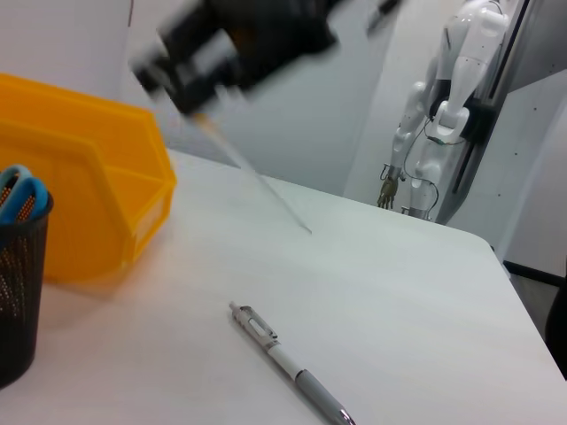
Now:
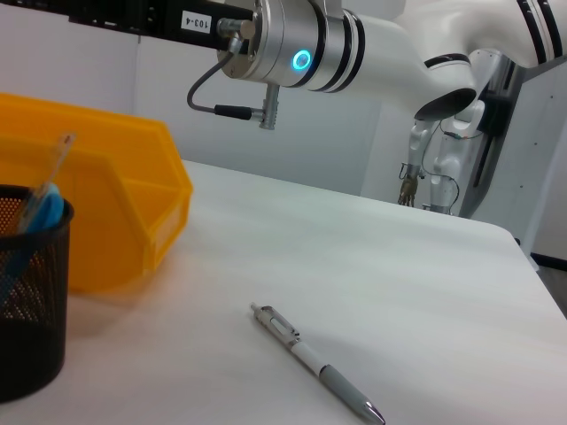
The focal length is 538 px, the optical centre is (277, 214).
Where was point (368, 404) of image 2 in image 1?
[343, 412]
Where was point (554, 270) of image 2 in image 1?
[524, 278]
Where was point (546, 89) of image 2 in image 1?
[530, 101]
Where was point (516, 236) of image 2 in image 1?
[491, 244]
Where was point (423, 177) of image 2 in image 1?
[403, 179]
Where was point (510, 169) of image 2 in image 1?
[490, 177]
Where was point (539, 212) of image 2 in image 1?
[514, 221]
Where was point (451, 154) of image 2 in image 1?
[433, 159]
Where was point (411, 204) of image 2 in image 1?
[390, 205]
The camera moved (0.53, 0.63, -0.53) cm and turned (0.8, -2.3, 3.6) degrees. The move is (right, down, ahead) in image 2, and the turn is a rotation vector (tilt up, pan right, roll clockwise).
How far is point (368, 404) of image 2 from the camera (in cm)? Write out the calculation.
In image 1: (343, 412)
Lens distortion: small
Corrected for the turn = (343, 412) rotated by (-0.8, 2.3, -3.6) degrees = (378, 417)
Disparity in y = 417 - 404 = 13 px
Pixels from centre = 417 - 214 = 203 px
Depth = (focal length × move down - pixels from centre × move ahead) / disparity = (538 × 0.63 - 203 × (-0.53)) / 13 = (338.94 - (-107.59)) / 13 = 446.53 / 13 = 34.3 cm
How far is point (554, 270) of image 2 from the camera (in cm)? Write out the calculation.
In image 1: (524, 278)
Lens distortion: small
Corrected for the turn = (524, 278) rotated by (-0.8, 2.3, -3.6) degrees = (555, 270)
Disparity in x = 555 - 554 = 1 px, too small to triangulate
Estimated depth ≈ 294.4 cm
